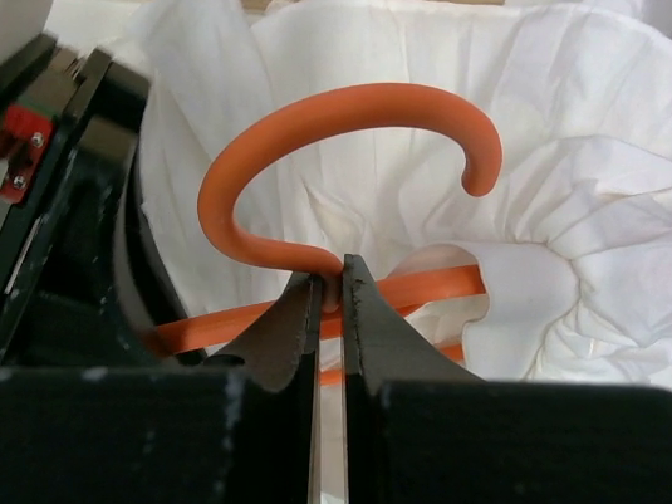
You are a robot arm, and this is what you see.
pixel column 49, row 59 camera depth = 5.2 inches
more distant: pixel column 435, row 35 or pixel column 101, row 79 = pixel column 435, row 35
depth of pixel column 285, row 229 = 11.6 inches
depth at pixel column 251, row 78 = 12.4 inches
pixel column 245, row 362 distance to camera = 2.9 inches
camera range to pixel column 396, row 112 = 3.9 inches
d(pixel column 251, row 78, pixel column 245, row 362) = 10.8 inches
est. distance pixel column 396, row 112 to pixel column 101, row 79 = 3.4 inches
